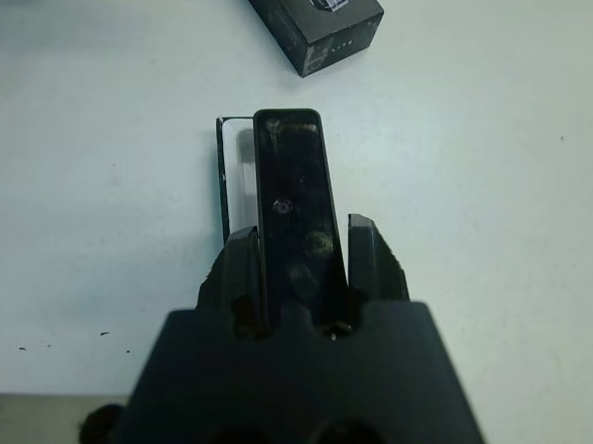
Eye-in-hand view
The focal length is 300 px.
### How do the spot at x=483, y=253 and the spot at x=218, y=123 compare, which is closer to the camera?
The spot at x=218, y=123.

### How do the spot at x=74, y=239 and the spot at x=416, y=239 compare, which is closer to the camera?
The spot at x=74, y=239.

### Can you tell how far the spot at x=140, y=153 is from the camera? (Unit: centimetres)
Roughly 16.5 cm.

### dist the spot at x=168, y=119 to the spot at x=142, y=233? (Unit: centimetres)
Roughly 6.6 cm.

